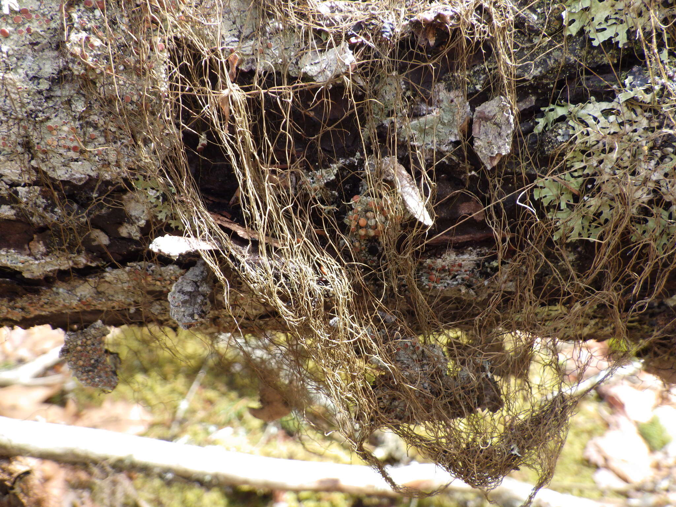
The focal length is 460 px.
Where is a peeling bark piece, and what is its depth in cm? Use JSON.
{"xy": [493, 130], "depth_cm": 11.8}
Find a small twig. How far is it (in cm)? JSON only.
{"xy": [188, 398], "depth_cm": 19.9}
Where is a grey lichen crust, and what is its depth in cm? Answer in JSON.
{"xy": [191, 296], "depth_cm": 12.9}
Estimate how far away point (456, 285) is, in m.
0.133
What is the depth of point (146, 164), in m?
0.121
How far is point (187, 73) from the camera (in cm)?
12.4
